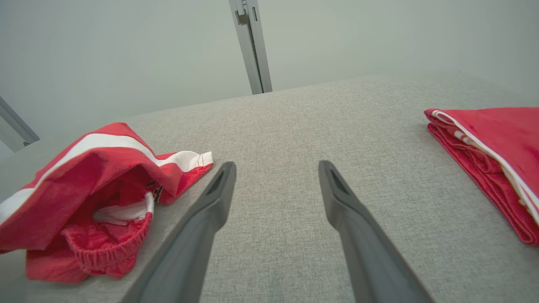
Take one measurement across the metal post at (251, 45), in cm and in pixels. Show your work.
Real size ≈ 7.6 cm
Endpoints: (240, 48), (264, 42)
Apparent size = √((264 − 240)² + (48 − 42)²) = 25 px
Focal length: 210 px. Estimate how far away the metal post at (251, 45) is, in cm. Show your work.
Depth = focal length × real size ÷ apparent size = 210 × 7.6 ÷ 25 = 63.8 cm
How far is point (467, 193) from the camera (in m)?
0.172
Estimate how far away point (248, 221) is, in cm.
19.0
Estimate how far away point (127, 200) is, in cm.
19.3
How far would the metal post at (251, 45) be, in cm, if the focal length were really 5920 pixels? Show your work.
Depth = focal length × real size ÷ apparent size = 5920 × 7.6 ÷ 25 = 1799.7 cm
